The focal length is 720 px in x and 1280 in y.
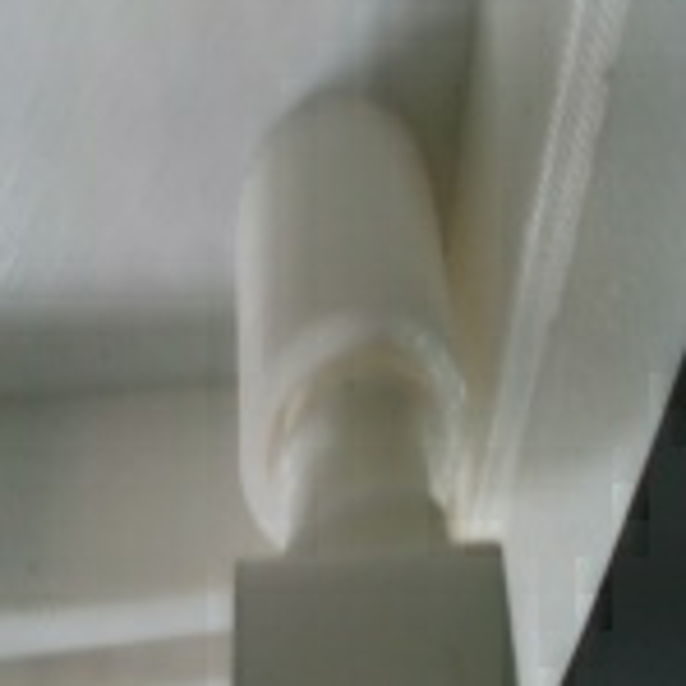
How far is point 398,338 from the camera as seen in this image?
8.3cm

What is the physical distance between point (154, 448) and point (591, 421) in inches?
2.84

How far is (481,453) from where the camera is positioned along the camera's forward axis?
0.11 m

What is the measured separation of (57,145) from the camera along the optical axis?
0.11m

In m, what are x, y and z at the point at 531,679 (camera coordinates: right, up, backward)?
(0.037, -0.037, -0.142)

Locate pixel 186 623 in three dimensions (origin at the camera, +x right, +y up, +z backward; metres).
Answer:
(-0.026, -0.026, -0.119)

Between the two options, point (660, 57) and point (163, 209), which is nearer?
point (660, 57)

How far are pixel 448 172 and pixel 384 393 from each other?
0.139 ft

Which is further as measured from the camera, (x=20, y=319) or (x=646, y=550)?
(x=646, y=550)

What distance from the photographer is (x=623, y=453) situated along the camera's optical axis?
11.4cm

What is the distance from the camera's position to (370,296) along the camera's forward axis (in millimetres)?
83

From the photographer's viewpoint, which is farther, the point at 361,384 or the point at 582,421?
the point at 582,421

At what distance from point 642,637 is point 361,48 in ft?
0.46

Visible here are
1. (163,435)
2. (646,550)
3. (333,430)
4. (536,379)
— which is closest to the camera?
(333,430)

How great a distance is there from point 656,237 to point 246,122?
0.191 ft

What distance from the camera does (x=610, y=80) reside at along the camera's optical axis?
0.09 m

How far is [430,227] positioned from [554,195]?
0.02m

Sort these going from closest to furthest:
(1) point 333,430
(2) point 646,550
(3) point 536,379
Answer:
1. (1) point 333,430
2. (3) point 536,379
3. (2) point 646,550

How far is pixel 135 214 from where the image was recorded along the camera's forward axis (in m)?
0.12

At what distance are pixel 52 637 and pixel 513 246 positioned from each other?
8.0cm

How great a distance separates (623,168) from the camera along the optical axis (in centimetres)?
9.0

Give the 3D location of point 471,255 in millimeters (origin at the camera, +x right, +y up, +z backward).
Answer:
(20, 8, -113)

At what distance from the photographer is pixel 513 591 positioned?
0.13 metres
